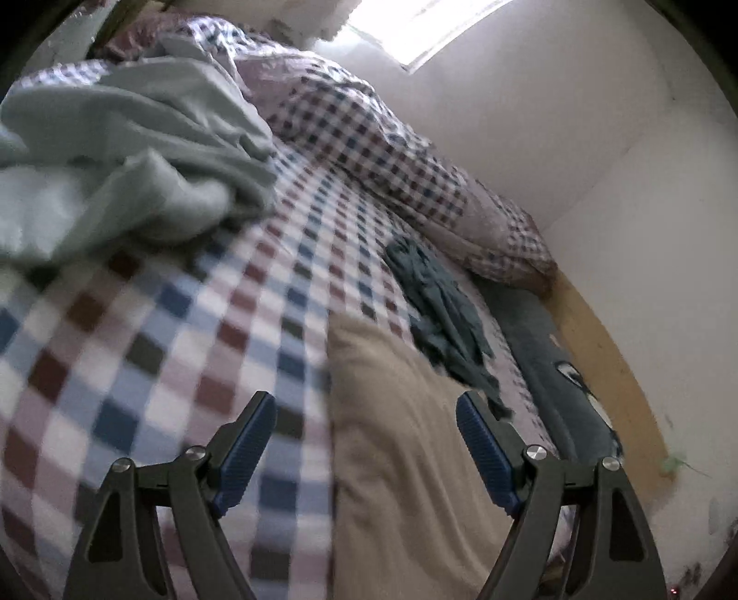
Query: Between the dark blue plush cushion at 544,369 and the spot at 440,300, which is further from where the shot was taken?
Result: The dark blue plush cushion at 544,369, by depth.
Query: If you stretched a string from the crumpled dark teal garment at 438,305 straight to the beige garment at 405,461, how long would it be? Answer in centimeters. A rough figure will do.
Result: About 33 centimeters, straight-line.
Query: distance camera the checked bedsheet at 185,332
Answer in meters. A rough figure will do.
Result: Roughly 0.16 meters.
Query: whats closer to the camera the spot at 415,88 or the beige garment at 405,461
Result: Looks like the beige garment at 405,461.
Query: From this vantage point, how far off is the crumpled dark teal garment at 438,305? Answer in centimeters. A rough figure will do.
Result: About 46 centimeters.
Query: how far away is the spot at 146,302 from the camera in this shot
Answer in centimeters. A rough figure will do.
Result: Maybe 15 centimeters.
